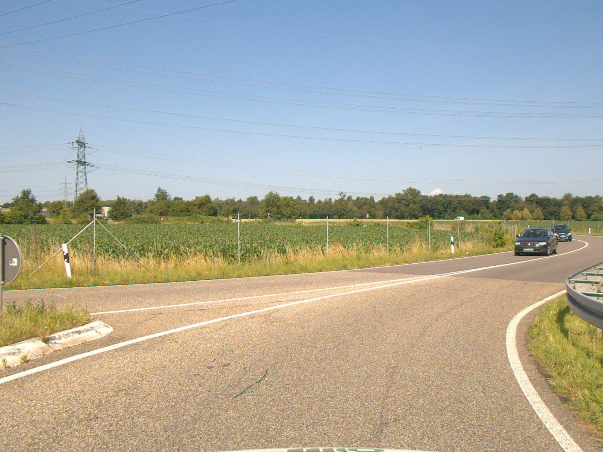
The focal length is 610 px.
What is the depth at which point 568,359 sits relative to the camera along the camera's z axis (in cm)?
681

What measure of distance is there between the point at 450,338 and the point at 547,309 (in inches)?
121

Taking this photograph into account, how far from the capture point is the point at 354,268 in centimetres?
2257

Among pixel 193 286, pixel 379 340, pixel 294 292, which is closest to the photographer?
pixel 379 340

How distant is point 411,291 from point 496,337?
19.0 ft

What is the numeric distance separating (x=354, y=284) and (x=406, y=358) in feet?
28.4

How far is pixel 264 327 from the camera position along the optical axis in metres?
9.25

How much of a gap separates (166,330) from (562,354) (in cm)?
527

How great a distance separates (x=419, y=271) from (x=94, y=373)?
16.1 metres

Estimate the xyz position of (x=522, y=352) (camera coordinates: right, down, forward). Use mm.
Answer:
(2857, 1562, 7873)

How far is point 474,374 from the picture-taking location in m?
6.59

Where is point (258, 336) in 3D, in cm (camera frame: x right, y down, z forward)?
(-59, 146, 840)

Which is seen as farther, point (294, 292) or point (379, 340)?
point (294, 292)

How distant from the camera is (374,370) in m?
6.55

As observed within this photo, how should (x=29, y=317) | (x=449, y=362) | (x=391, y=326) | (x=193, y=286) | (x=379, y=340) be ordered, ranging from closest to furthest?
(x=449, y=362) < (x=29, y=317) < (x=379, y=340) < (x=391, y=326) < (x=193, y=286)

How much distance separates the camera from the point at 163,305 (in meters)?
11.7

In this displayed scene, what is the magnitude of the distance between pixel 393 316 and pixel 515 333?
2140mm

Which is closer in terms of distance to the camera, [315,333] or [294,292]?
[315,333]

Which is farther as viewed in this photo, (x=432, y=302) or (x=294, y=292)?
(x=294, y=292)

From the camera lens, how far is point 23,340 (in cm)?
693

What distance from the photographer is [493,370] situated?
6.77 metres

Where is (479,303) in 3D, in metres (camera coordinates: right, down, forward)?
(3.73, 1.55, 12.72)

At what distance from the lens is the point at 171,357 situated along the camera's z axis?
22.9 ft
